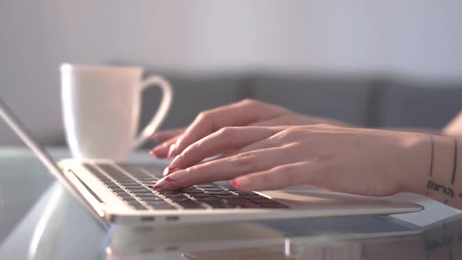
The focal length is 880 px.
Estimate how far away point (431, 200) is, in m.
0.701
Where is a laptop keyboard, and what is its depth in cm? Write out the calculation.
Location: (179, 199)
Edges: (84, 164), (287, 207)
Size in pixels = √((287 - 84)² + (207 - 164)²) = 208 px
True size ≈ 15.7 cm
Depth = focal length · true size / size in pixels = 880 · 15.7 / 208 = 66.4 cm
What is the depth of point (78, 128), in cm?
92.1
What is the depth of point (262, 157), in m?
0.665
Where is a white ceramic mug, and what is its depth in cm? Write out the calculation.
Location: (107, 109)
Edges: (63, 118), (172, 95)
Size in pixels = √((172 - 63)² + (118 - 95)²) = 111 px
True size ≈ 11.7 cm
Depth = focal length · true size / size in pixels = 880 · 11.7 / 111 = 92.8 cm
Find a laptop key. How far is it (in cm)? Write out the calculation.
Location: (273, 205)
Edges: (259, 204), (288, 206)
Size in pixels = √((288 - 259)² + (206 - 204)²) = 29 px
True size ≈ 2.1 cm
Depth = focal length · true size / size in pixels = 880 · 2.1 / 29 = 63.7 cm
